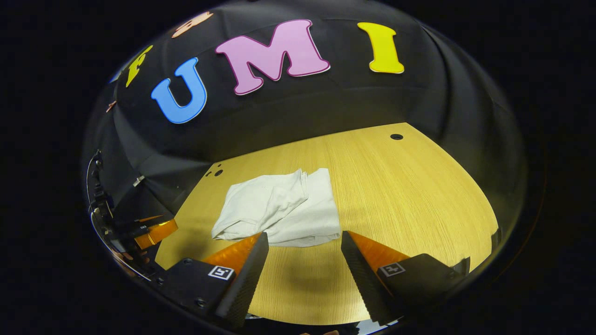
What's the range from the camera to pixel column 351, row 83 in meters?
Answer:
0.44m
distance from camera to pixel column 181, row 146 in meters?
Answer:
0.60m
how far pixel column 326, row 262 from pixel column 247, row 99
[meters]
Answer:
0.62m
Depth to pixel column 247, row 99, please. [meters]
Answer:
0.49m
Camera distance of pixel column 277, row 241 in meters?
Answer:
0.28m
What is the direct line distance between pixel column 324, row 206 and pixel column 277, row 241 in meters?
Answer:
0.13m
